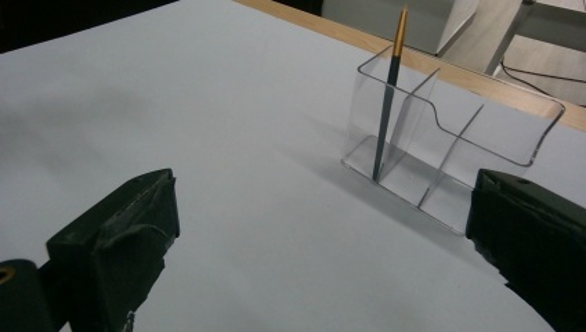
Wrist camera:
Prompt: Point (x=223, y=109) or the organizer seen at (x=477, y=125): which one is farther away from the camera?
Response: point (x=223, y=109)

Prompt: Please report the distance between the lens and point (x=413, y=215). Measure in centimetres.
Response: Approximately 25.9cm.

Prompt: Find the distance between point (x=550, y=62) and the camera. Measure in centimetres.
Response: Roughly 171.0cm.

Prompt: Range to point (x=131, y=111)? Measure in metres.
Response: Maybe 0.349m.

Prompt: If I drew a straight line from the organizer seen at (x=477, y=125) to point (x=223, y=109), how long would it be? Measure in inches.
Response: The distance is about 10.2in.

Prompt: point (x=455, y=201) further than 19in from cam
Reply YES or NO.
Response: NO.

